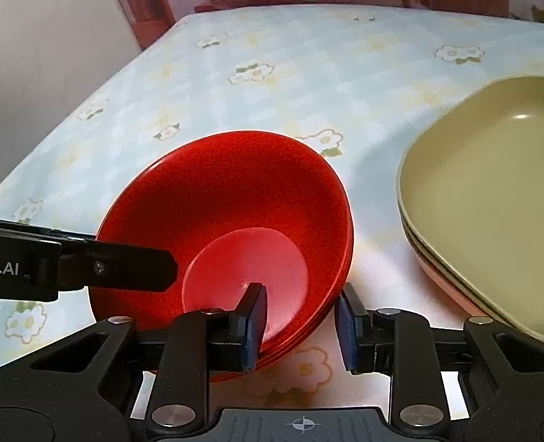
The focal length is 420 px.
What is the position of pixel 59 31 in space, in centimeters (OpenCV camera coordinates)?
(-60.7, -51.8, 101.2)

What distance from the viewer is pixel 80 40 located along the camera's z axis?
1.057 meters

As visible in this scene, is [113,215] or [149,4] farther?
[149,4]

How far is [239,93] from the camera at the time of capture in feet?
1.284

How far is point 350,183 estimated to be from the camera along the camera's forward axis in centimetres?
27.1

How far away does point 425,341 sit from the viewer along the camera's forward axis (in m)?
0.081

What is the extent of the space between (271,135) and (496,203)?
0.127 m

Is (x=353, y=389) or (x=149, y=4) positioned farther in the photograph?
(x=149, y=4)

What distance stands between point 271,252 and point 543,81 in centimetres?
18.6

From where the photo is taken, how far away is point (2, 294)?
0.391 ft

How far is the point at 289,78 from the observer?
1.259 ft

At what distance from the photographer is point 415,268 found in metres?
0.216

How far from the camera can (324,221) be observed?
0.174 m

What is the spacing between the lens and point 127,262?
0.523 feet

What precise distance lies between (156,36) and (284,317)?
3.042 ft

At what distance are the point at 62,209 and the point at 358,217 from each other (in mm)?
261

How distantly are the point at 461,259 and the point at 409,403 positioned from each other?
0.509 feet

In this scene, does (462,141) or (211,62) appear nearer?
(462,141)

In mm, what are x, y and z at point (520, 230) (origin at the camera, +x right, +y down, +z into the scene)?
(127, 6, 195)

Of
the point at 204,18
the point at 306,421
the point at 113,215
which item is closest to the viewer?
the point at 306,421

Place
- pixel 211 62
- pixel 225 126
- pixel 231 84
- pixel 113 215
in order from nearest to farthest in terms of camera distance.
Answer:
pixel 113 215 < pixel 225 126 < pixel 231 84 < pixel 211 62

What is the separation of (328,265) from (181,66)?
1.284 feet

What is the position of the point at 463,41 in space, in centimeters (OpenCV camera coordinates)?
(18.1, -17.0, 35.4)
